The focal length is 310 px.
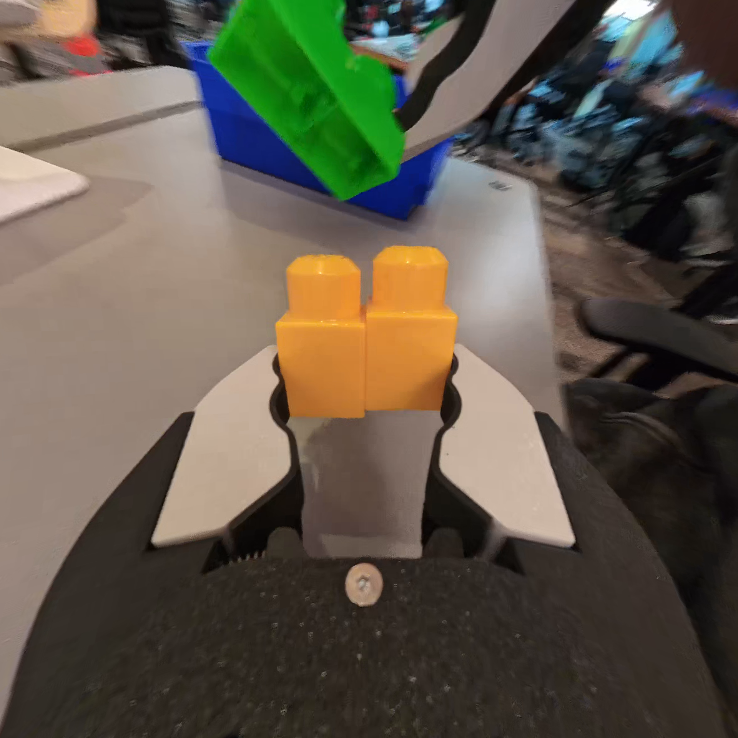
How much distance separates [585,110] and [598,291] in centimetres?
349.9

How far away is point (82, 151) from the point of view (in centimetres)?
34.5

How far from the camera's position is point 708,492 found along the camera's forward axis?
25.3cm

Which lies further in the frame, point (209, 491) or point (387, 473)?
point (387, 473)

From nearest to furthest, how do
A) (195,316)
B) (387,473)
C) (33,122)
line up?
(387,473)
(195,316)
(33,122)

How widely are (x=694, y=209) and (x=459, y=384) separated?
3.231 m

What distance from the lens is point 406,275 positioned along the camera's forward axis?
0.335 ft

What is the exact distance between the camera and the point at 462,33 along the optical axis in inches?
4.54

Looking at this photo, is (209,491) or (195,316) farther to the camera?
(195,316)

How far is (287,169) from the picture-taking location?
0.391 metres

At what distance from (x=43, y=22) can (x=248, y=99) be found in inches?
11.07

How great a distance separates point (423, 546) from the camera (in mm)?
165

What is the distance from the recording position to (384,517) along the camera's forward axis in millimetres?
171

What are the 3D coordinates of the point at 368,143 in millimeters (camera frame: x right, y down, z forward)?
(0, -87, 120)

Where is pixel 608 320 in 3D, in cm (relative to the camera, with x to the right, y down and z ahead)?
(30.0, -6.1, 38.8)

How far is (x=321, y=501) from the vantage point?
17.0 centimetres

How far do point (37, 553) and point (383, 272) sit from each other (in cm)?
18.7

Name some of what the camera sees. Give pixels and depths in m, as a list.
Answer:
- green block (315, 95): 0.104 m
- grey table (120, 299): 0.228 m
- blue bin (255, 132): 0.369 m
